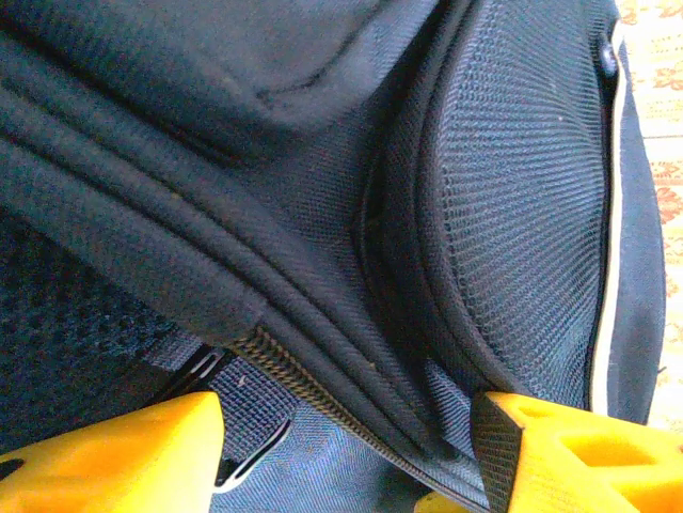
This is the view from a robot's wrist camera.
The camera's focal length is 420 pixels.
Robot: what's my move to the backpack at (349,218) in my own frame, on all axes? left by 0.0 inches / up by 1.5 inches / forward by 0.7 inches
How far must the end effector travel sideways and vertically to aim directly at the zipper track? left by 0.7 inches / up by 1.1 inches
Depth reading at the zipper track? roughly 2.8 inches
